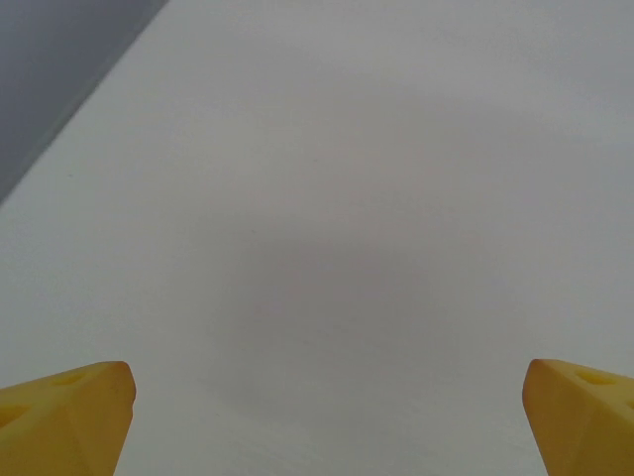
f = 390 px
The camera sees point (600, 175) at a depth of 8 in.
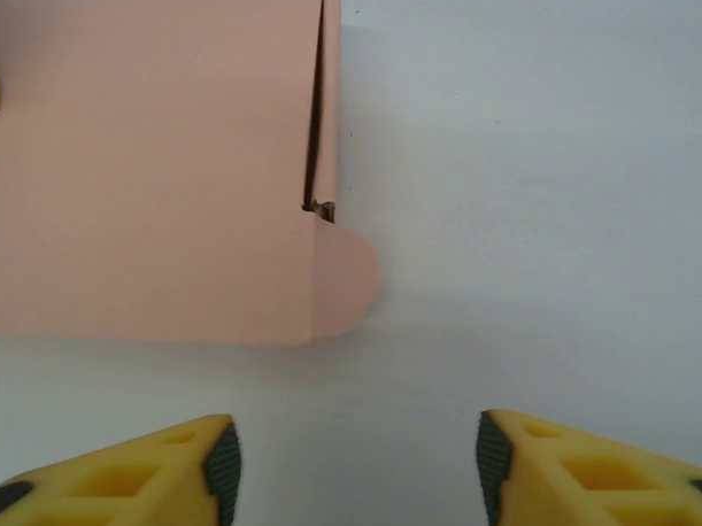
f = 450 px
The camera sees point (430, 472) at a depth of 5 in.
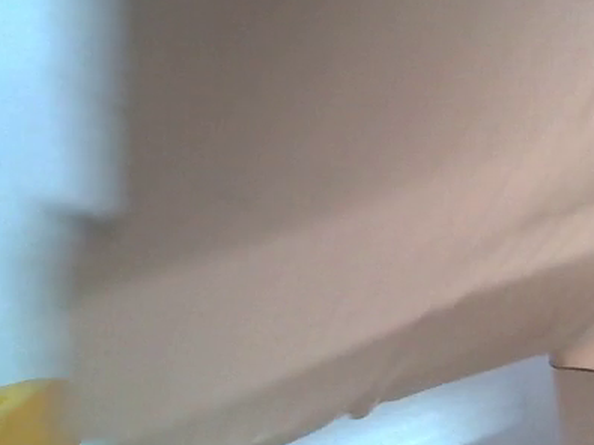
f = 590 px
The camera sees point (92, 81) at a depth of 6 in.
